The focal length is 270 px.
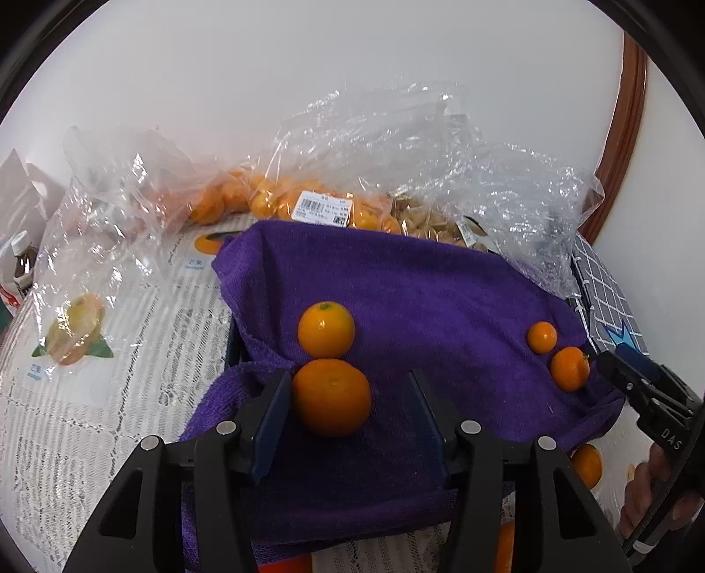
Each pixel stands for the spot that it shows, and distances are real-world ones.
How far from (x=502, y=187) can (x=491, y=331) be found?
19.5 centimetres

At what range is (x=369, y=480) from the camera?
116 mm

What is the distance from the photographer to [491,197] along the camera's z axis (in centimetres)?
28.9

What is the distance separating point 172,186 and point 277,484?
24.7cm

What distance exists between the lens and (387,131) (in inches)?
11.15

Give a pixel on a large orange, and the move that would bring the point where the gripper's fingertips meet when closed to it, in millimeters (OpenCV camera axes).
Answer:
[332,397], offset (-7, 7, -12)

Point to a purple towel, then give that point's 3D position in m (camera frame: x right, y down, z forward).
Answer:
[419, 287], at (0.065, -0.017, 0.244)

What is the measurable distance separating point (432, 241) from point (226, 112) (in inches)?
12.01

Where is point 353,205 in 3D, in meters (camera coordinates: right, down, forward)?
(0.005, -0.105, 0.270)

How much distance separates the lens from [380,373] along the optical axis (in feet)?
0.547

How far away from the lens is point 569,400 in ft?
0.574

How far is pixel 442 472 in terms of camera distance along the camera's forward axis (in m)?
0.063

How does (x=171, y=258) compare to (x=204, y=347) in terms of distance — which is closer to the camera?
(x=204, y=347)

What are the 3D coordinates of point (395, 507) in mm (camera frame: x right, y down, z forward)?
(18, 78, 83)

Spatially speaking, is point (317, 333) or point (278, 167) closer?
point (317, 333)

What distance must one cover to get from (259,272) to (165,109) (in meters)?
0.311

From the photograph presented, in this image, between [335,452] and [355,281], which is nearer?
[335,452]

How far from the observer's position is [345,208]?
0.889 feet

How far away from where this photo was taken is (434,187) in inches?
11.84
